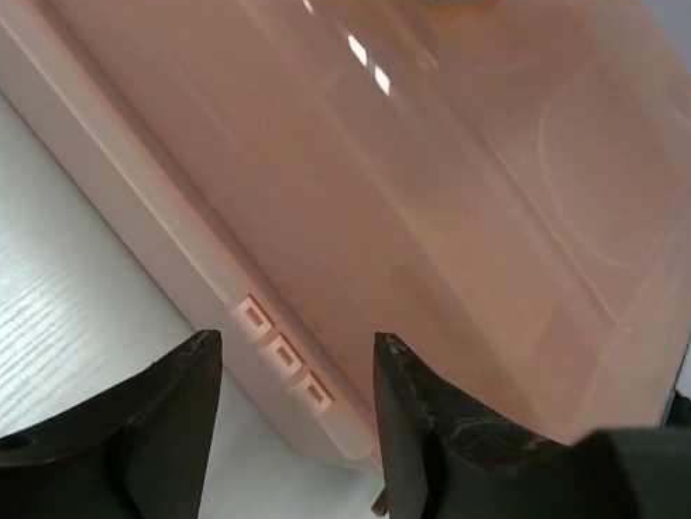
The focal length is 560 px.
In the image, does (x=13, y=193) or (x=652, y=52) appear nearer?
(x=652, y=52)

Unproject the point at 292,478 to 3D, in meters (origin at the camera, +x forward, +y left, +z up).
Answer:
(0.320, 0.031, -0.130)

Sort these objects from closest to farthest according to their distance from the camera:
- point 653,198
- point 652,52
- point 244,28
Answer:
1. point 244,28
2. point 653,198
3. point 652,52

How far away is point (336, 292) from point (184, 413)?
0.091 meters

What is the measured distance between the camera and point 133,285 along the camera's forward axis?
0.302m

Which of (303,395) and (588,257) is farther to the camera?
(303,395)

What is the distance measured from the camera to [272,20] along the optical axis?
6.20 inches

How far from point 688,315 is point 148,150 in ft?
0.684

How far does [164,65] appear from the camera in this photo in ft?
0.599

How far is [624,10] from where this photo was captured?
241 millimetres

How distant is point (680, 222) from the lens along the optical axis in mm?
219

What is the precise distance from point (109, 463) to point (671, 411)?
0.610 m

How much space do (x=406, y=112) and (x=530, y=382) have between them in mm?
88

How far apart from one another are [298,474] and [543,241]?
22.1 cm

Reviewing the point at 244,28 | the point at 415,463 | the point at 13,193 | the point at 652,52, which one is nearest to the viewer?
the point at 415,463

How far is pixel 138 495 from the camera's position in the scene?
8.0 centimetres

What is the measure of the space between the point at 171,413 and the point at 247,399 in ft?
0.754

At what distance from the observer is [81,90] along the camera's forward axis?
201 millimetres

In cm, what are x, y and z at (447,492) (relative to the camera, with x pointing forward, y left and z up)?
(6.5, -1.2, -2.8)

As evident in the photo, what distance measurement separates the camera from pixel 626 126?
215 millimetres

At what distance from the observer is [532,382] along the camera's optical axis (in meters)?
0.167

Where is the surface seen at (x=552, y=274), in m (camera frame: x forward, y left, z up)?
(0.169, -0.062, -0.005)

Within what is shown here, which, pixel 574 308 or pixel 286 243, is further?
pixel 286 243
